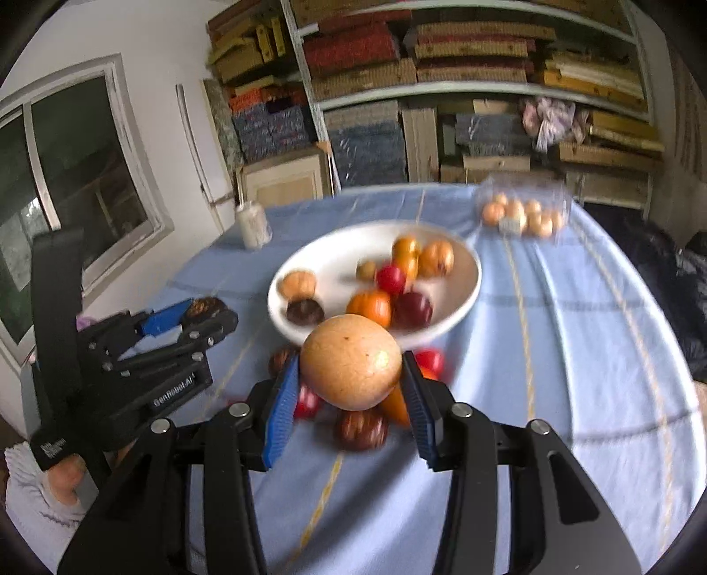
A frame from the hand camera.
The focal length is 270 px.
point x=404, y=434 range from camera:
19.3 centimetres.
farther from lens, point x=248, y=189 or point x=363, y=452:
Point x=248, y=189.
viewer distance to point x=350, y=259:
40.6 centimetres.
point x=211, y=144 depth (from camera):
133.5 centimetres.
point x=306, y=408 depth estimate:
20.5 centimetres.
